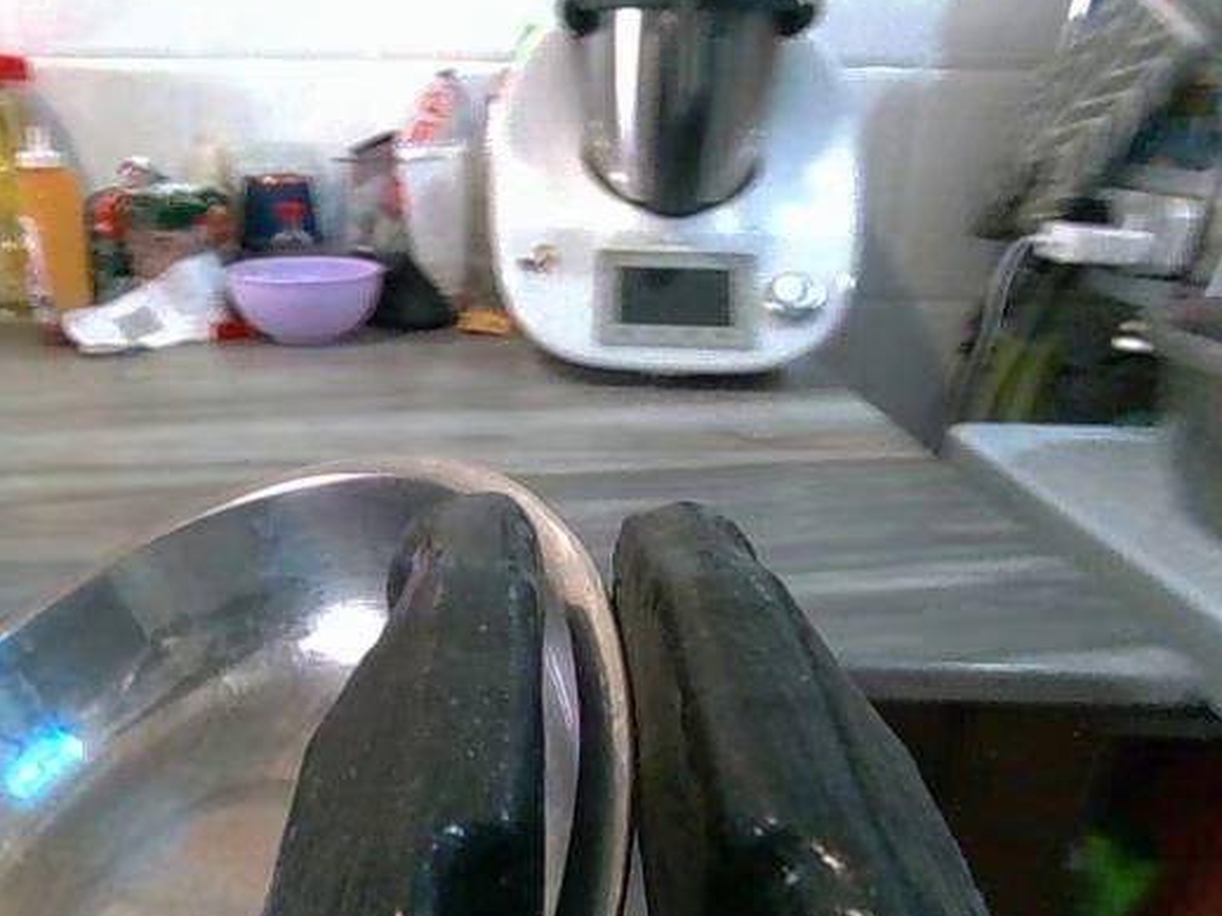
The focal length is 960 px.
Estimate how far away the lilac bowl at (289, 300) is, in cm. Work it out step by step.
True span ≈ 12.8 cm
Endpoints: (229, 300), (377, 300)
Span in the image = 377 - 229 = 148 px
Distance from the camera = focal length · true span / span in the image = 960 · 12.8 / 148 = 83.0 cm
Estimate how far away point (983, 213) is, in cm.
90.6
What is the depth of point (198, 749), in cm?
18.7
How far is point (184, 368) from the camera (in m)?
0.755
